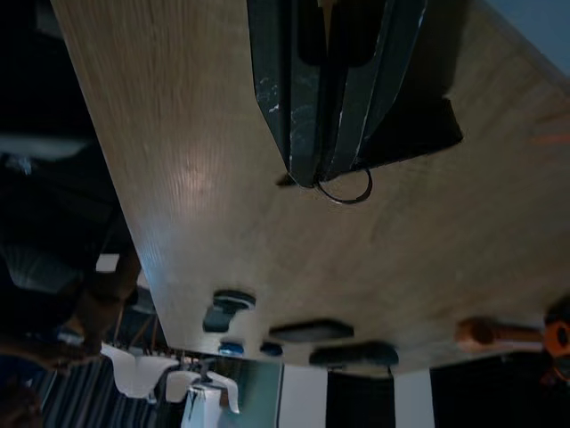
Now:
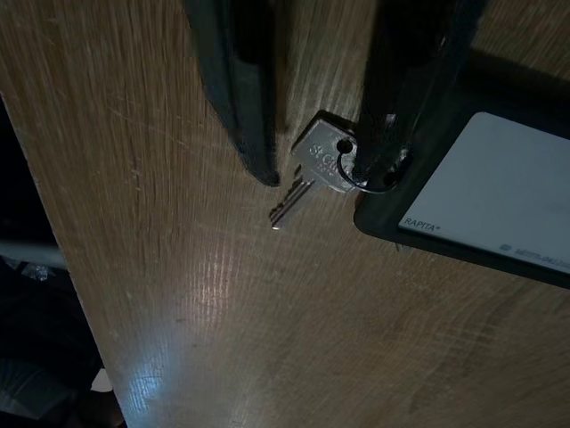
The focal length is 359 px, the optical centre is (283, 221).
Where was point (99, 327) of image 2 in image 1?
[120, 179]
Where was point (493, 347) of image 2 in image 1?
[431, 177]
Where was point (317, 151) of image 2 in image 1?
moved
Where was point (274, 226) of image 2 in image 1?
hidden
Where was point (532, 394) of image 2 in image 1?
[458, 217]
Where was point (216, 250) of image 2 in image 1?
[219, 99]
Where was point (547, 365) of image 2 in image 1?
[469, 190]
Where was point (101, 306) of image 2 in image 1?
[123, 158]
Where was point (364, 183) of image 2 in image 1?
moved
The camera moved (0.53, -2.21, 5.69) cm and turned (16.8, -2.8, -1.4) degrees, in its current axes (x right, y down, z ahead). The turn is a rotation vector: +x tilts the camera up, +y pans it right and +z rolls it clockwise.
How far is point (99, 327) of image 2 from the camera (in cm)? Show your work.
In image 1: (120, 179)
Lens distortion: small
Corrected for the turn = (120, 179) rotated by (-16.8, 2.8, 1.4) degrees = (139, 281)
Disparity in y = 281 - 327 = -46 px
Pixels from centre = 281 - 221 = 60 px
Depth = (focal length * move down - pixels from centre * move ahead) / disparity = (359 * (-2.21) - 60 * 5.69) / (-46) = (-793.39 - 341.4) / (-46) = -1134.79 / (-46) = 24.7 cm
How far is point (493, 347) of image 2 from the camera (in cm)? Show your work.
In image 1: (431, 177)
Lens distortion: small
Corrected for the turn = (431, 177) rotated by (-16.8, 2.8, 1.4) degrees = (453, 287)
Disparity in y = 287 - 347 = -60 px
Pixels from centre = 287 - 221 = 66 px
Depth = (focal length * move down - pixels from centre * move ahead) / disparity = (359 * (-2.21) - 66 * 5.69) / (-60) = (-793.39 - 375.54) / (-60) = -1168.93 / (-60) = 19.5 cm
